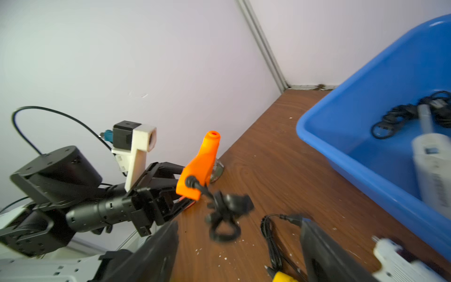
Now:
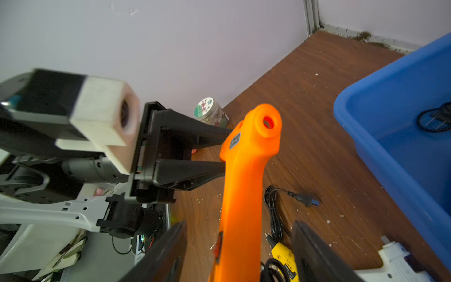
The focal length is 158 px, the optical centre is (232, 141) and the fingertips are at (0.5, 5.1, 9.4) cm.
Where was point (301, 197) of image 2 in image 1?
[292, 217]
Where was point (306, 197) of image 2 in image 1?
[297, 216]
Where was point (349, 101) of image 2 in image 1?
[309, 123]
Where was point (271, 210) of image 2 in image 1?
[268, 239]
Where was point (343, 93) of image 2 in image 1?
[301, 118]
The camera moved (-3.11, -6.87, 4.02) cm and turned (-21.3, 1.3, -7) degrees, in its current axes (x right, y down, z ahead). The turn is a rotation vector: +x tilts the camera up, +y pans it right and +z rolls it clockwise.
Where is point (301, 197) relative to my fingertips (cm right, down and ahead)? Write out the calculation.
In image 1: (292, 217)
Lens distortion: small
Corrected for the turn = (292, 217) rotated by (21.3, -1.3, 7) degrees = (277, 159)
Parallax in y = 159 - 197 = -38 px
Pixels from centre = 159 - 141 = 18 px
Depth = (focal length * move down - pixels from centre * move ahead) / parallax = (158 * (-6.87) - 18 * 4.02) / (-38) = (-1085.46 - 72.36) / (-38) = -1157.82 / (-38) = 30.5 cm
Right of the camera: about 13.2 cm
Down from the camera: about 9.9 cm
Offset = (right, down, depth) - fingertips = (13.2, 9.9, 30.5) - (0.5, 5.1, 9.4) = (12.7, 4.8, 21.1) cm
Would the fingertips close on that exact spot? no
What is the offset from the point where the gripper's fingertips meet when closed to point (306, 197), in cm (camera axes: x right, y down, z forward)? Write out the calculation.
In image 1: (297, 216)
Lens distortion: small
Corrected for the turn = (297, 216) rotated by (21.3, -1.3, 7) degrees = (281, 158)
Parallax in y = 158 - 197 = -39 px
Pixels from centre = 158 - 141 = 17 px
Depth = (focal length * move down - pixels from centre * move ahead) / parallax = (158 * (-6.87) - 17 * 4.02) / (-39) = (-1085.46 - 68.34) / (-39) = -1153.8 / (-39) = 29.6 cm
Right of the camera: about 13.9 cm
Down from the camera: about 9.8 cm
Offset = (right, down, depth) - fingertips = (13.9, 9.8, 29.6) - (0.5, 5.1, 9.4) = (13.4, 4.7, 20.2) cm
Would the fingertips close on that exact spot? no
